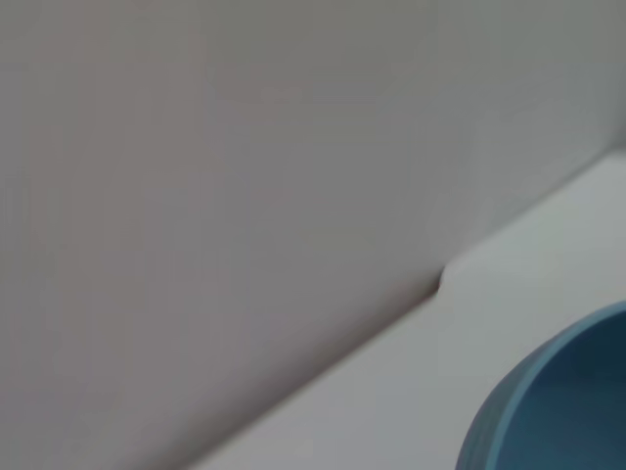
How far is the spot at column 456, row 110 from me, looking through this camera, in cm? Depth: 52.2 cm.
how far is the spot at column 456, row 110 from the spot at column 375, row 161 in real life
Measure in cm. 10.1 cm or so.
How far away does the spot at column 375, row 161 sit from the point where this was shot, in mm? That's 477 mm.
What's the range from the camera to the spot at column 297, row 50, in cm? I'd estimate 38.4 cm.
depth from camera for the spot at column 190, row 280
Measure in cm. The camera is 40.3 cm from the spot at column 190, row 280.
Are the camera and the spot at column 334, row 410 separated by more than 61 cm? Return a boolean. False
